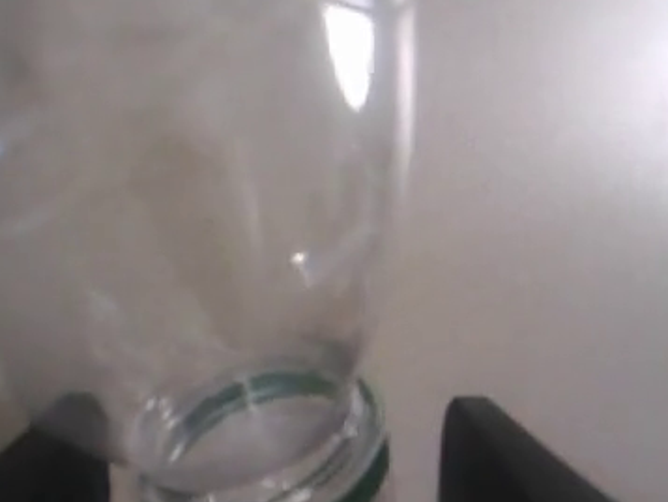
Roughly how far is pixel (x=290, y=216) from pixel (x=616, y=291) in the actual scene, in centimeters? 9.7 cm
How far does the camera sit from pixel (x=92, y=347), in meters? 0.127 m
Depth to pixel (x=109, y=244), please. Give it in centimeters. 12.7 cm
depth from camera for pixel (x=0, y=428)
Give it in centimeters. 11.6 cm
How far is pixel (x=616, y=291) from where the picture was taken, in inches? 8.3 in
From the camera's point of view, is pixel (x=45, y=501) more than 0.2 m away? No
